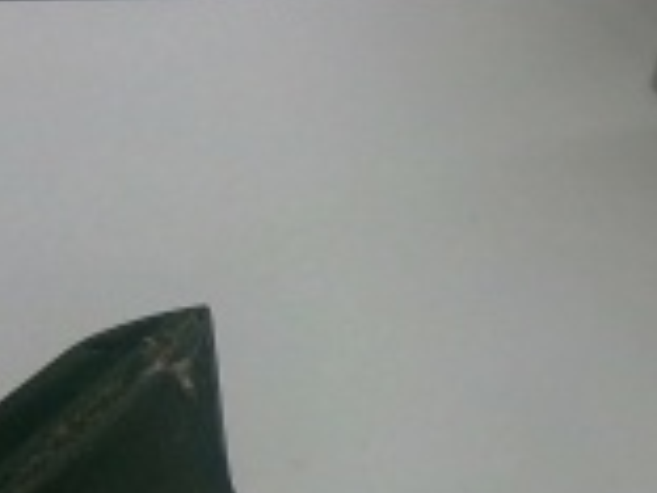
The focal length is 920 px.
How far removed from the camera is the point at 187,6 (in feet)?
1.226

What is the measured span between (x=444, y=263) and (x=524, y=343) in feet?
0.116

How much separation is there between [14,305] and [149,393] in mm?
141

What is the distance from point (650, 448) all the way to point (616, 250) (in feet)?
0.235

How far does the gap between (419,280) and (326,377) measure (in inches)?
1.59

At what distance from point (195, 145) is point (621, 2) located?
0.211 metres

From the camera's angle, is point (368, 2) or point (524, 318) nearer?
point (524, 318)

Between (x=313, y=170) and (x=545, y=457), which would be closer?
(x=545, y=457)

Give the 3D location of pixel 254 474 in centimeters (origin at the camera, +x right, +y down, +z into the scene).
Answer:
(-1.3, 4.1, 17.1)

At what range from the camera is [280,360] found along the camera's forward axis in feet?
0.649

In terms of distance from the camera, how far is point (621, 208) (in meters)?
0.245

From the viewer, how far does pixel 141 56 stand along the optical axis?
0.333 metres

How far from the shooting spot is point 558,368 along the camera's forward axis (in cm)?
19.0

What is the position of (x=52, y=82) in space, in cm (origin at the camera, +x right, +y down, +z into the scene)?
(-8.2, -5.0, 31.5)

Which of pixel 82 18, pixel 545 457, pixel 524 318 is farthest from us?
pixel 82 18

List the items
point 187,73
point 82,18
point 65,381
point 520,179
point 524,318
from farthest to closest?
point 82,18 → point 187,73 → point 520,179 → point 524,318 → point 65,381

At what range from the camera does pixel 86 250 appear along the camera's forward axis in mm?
235

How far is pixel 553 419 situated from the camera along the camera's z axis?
0.177 metres

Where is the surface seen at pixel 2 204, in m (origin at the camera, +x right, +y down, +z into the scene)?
(-0.078, -0.010, 0.252)

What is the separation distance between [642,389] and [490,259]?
0.057 meters

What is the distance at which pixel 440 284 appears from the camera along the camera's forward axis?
0.714 ft

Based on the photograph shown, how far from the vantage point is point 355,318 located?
0.684ft

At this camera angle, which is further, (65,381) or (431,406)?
(431,406)
